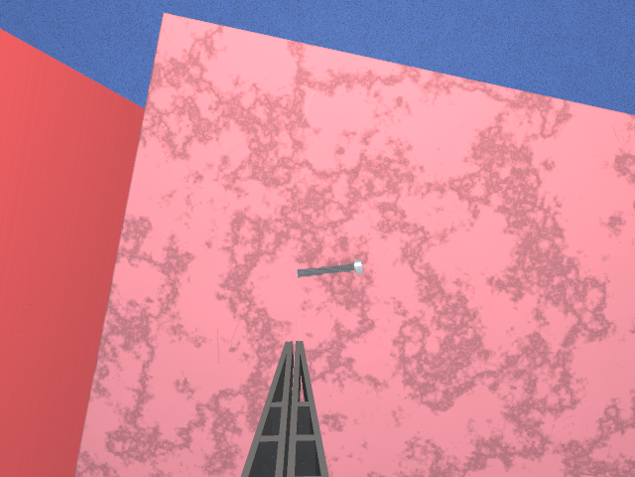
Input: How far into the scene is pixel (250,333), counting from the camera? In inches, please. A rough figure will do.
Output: 14
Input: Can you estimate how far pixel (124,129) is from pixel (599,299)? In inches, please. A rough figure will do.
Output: 36
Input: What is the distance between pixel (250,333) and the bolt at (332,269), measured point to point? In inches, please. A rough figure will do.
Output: 4
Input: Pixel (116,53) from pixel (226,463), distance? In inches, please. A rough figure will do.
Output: 53
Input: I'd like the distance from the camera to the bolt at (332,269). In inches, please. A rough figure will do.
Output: 13
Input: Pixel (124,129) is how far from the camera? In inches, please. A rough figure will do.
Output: 35
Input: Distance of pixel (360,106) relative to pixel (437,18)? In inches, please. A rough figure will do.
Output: 44
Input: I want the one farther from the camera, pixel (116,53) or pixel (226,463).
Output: pixel (116,53)
